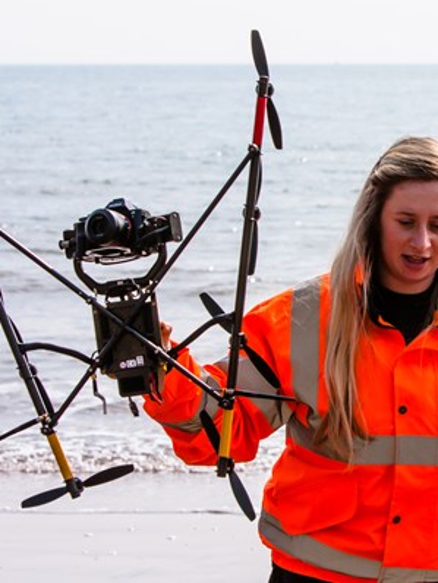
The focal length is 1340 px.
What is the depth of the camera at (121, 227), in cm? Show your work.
Edge pixels: (62, 250), (177, 212)
True span ≈ 21.4 cm
Apparent span = √((177 - 62)² + (250 - 212)²) = 121 px
Depth = focal length × true span / apparent span = 1340 × 21.4 / 121 = 237.0 cm
